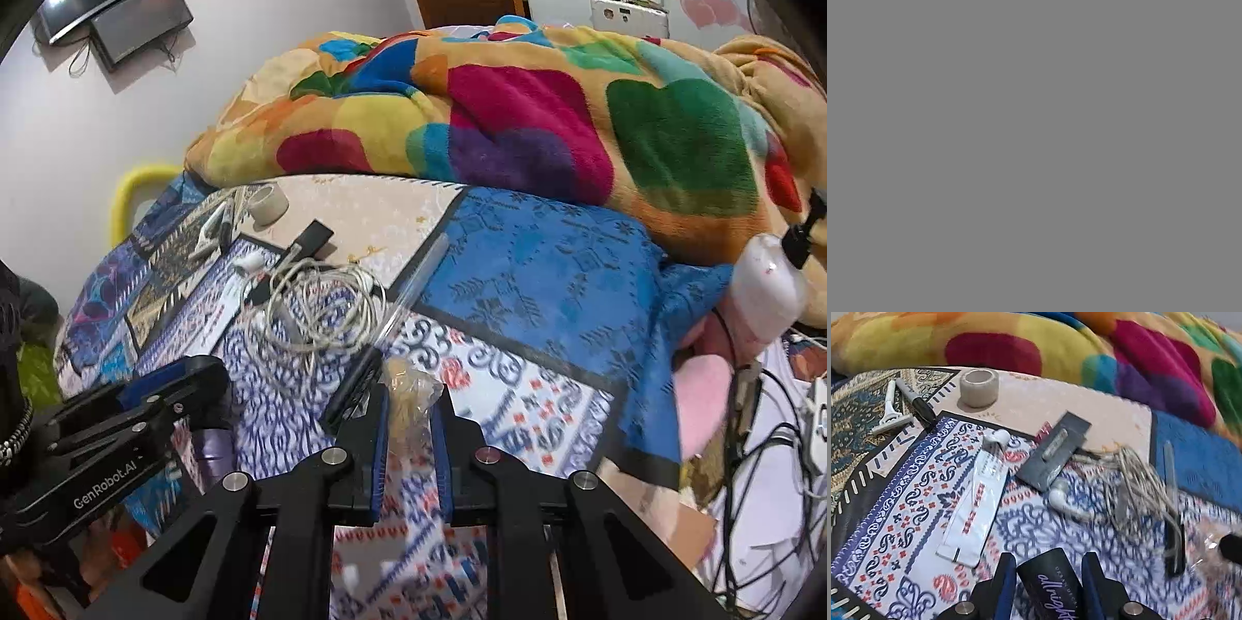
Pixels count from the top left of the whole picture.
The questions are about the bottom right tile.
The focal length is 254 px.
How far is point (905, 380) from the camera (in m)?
0.239
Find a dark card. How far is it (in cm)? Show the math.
Position in the image: (1055, 455)
Edges: (1040, 441), (1067, 462)
Size in pixels = sqrt((1067 - 1040)^2 + (462 - 441)^2) = 34 px
Actual size: about 2.5 cm
Depth = focal length * actual size / size in pixels = 254 * 2.5 / 34 = 18.7 cm
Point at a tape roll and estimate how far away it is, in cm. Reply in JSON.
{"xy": [979, 388], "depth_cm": 20.0}
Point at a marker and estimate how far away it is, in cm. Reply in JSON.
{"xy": [916, 399], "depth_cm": 20.1}
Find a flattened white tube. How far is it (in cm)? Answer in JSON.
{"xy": [979, 503], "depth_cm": 15.7}
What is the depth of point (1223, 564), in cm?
15.5
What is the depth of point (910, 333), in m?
0.265
